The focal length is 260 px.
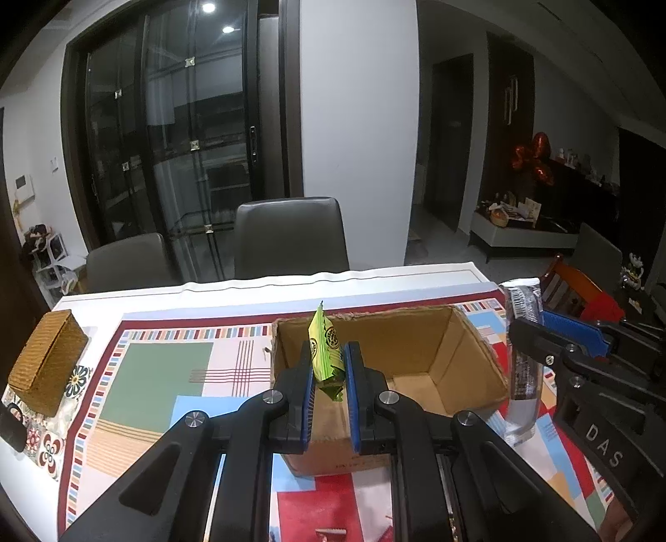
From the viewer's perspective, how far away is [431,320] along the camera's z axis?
0.310 meters

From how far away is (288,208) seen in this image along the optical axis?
82.6 centimetres

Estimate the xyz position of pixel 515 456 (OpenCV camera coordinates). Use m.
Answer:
(0.052, 0.048, 0.045)

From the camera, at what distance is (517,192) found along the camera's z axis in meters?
2.008

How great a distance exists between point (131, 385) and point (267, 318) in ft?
1.039

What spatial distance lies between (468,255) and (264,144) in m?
2.026

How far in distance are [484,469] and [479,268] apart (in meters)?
2.369

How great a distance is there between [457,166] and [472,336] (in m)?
2.837

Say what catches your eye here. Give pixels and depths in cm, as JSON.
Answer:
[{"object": "counter", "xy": [158, 375], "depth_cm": 37.2}, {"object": "empty cardboard box", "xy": [421, 346], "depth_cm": 33.7}, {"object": "green candy packet", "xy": [324, 350], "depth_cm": 10.1}]

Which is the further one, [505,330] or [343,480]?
[505,330]

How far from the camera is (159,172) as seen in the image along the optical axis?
1140 mm

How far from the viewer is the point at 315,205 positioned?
2.728 feet

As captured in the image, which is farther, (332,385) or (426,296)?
(426,296)

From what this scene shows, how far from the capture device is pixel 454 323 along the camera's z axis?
30.3 cm

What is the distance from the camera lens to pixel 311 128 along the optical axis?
41.21 inches

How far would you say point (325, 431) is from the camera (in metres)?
0.303

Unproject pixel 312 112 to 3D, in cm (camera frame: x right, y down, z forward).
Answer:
(-8.0, -79.6, 100.1)
